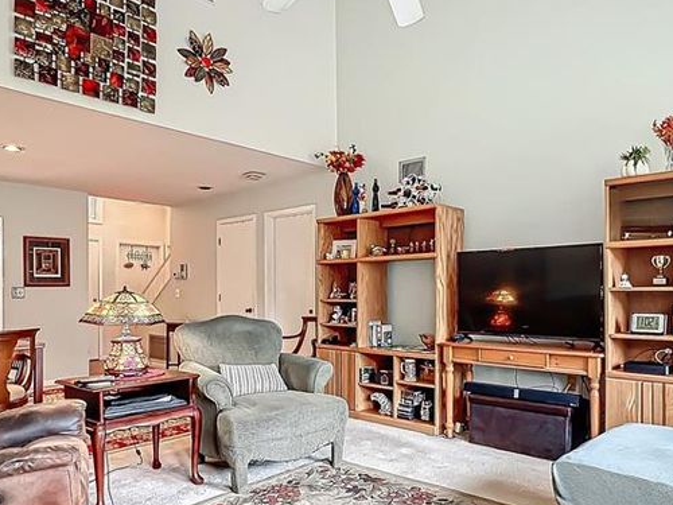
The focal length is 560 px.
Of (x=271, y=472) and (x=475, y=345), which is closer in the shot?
(x=271, y=472)

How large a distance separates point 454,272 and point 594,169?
1.33 meters

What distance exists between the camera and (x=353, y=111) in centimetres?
574

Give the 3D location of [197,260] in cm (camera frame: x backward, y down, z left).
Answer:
(-772, 14, 185)

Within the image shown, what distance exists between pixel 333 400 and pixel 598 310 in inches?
74.5

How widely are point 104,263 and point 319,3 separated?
574 cm

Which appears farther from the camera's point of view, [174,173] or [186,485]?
[174,173]

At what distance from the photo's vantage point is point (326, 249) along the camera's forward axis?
5.45m

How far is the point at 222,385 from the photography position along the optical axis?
131 inches

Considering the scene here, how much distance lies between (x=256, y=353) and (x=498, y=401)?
177cm

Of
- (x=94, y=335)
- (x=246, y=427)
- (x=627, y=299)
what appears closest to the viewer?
(x=246, y=427)

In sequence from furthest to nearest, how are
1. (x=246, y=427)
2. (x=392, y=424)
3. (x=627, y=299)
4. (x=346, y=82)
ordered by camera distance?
(x=346, y=82)
(x=392, y=424)
(x=627, y=299)
(x=246, y=427)

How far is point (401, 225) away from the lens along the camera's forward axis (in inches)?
203

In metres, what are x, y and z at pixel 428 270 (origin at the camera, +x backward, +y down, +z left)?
(-4.97, 0.17, -0.84)

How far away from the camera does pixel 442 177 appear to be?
4.95m

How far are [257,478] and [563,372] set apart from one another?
7.16ft

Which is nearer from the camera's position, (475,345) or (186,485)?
(186,485)

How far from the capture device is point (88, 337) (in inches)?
277

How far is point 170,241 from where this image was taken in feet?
27.2

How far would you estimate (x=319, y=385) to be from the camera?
12.2 ft

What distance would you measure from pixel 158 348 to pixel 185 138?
16.6 feet

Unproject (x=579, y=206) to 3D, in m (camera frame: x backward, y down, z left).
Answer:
(-4.05, -0.33, -1.81)

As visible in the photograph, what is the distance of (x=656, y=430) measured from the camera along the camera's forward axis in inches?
90.8
